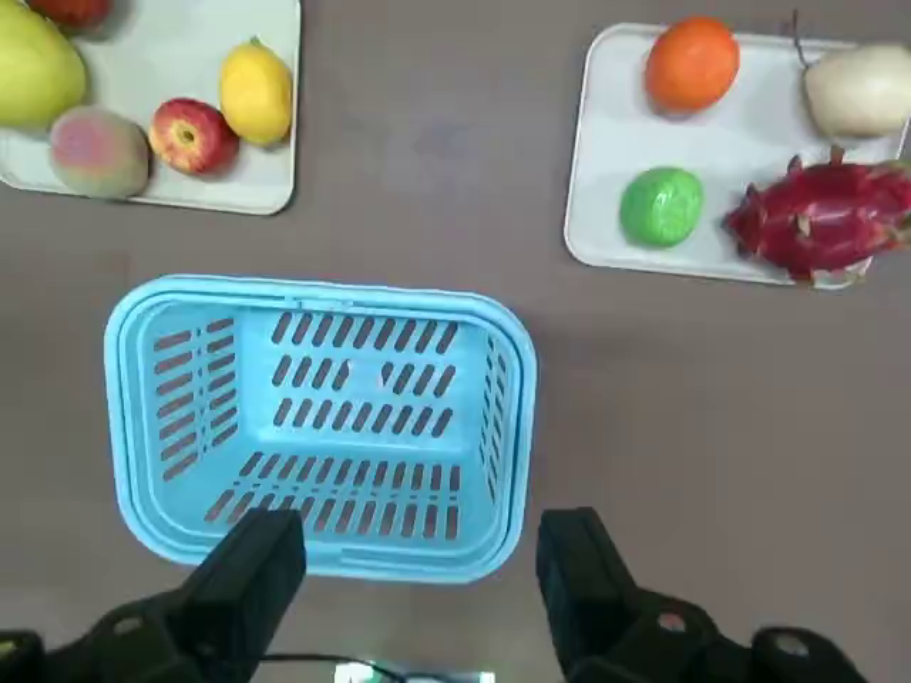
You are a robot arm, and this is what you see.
Which is the smaller physical object here, the light blue basket at <322, 427> or the green apple at <659, 204>?
The green apple

To land on the light blue basket at <322, 427>, should the red apple at <194, 135> move up or down on screen?
Down

which way does the green apple at <659, 204> need to move to get to the red apple at <194, 135>? left or right?
Left

To bring the light blue basket at <322, 427> to the green apple at <659, 204>, is the motion to the right or to the left in the image?
Right

